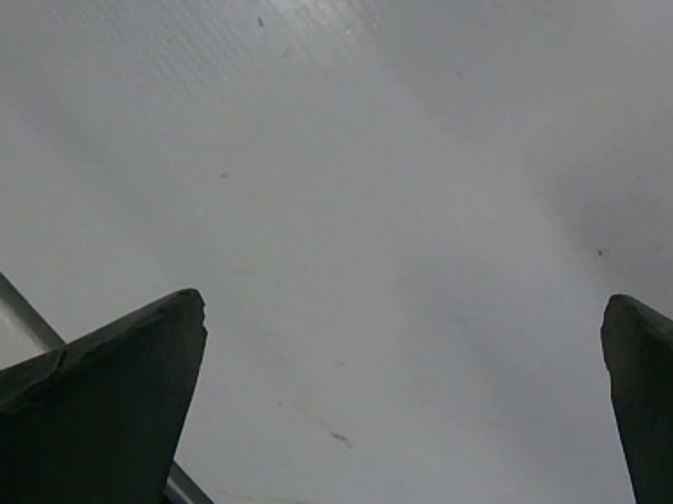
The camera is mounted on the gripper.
I want to know how far pixel column 18, row 458 is from pixel column 293, row 158. Use mm. Just the number.
218
Camera distance of pixel column 340, row 417? Use mm. Just the number.
342
Camera distance of pixel column 18, row 458? Use mm. Just the number.
90
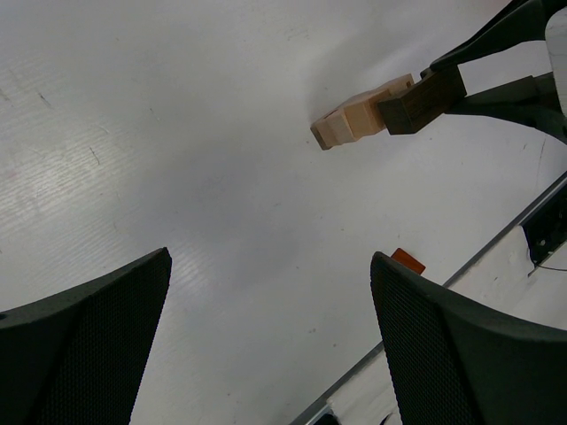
I want to know how far pixel column 158, row 220 is from pixel column 273, row 55. Use mm. Just the number.
206
Camera distance of pixel column 304, row 161? Use mm. Just the number.
388
Camera distance of pixel column 158, row 220? Use mm. Just the number.
335
